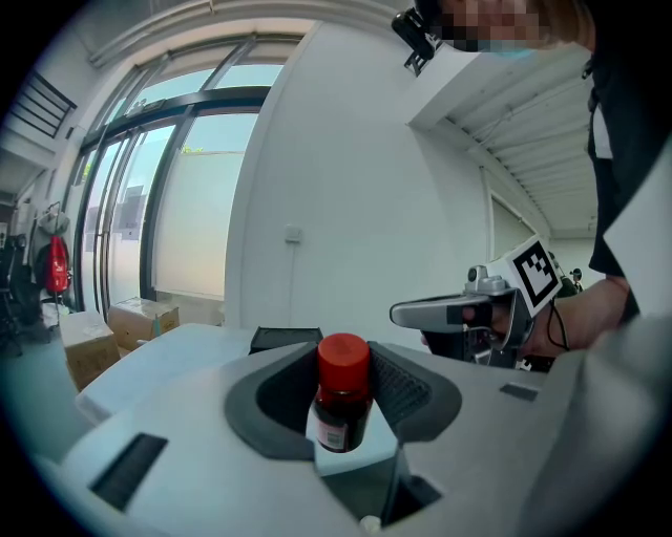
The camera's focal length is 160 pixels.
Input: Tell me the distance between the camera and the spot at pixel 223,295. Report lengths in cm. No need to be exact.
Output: 111 centimetres
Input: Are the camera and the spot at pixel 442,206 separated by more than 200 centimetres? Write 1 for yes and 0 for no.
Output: 0
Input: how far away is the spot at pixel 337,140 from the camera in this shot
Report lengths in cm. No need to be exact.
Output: 93 centimetres
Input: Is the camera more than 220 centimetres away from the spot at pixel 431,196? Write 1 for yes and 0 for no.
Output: 0
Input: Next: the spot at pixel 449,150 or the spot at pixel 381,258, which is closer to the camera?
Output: the spot at pixel 381,258
